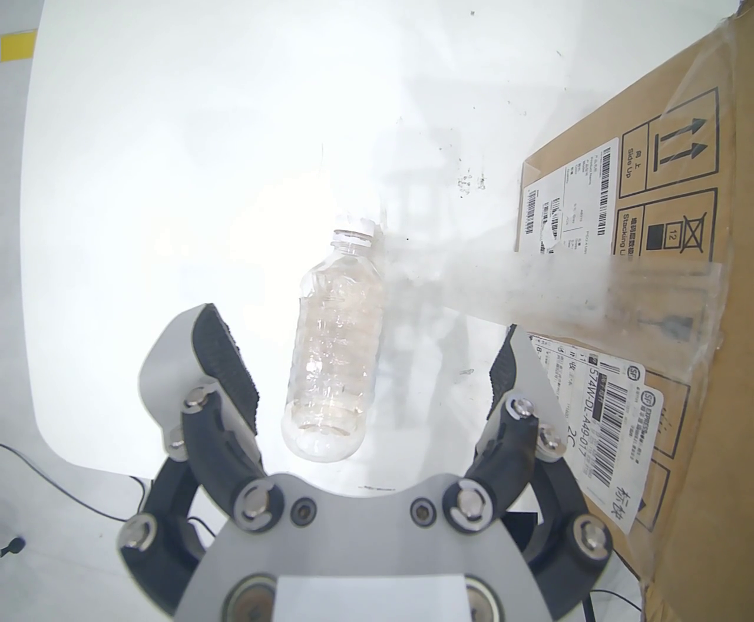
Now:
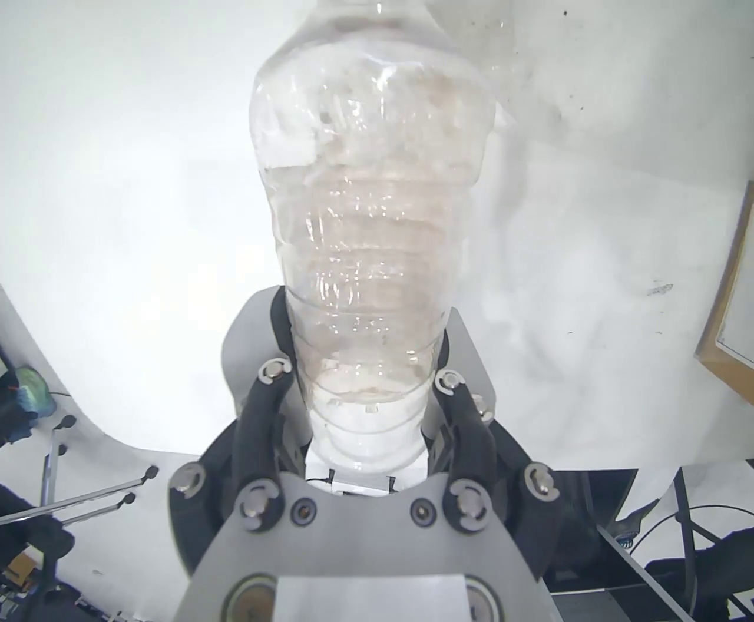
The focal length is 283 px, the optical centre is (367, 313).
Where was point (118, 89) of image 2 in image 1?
[188, 216]
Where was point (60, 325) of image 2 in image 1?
[66, 341]
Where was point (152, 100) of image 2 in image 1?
[208, 228]
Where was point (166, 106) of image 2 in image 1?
[215, 233]
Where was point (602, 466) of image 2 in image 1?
hidden
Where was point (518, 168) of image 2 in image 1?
[389, 299]
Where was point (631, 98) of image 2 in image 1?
[441, 275]
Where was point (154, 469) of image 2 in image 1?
[22, 544]
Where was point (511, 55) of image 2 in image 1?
[387, 251]
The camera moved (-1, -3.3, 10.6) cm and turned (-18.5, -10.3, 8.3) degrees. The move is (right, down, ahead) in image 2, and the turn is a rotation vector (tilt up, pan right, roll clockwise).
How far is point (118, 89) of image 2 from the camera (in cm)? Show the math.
Match in image 1: (188, 216)
Lens distortion: too large to triangulate
Depth by eye: about 11.9 cm
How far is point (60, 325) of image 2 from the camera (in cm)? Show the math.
Match in image 1: (66, 341)
Lens distortion: too large to triangulate
Depth by eye: about 19.3 cm
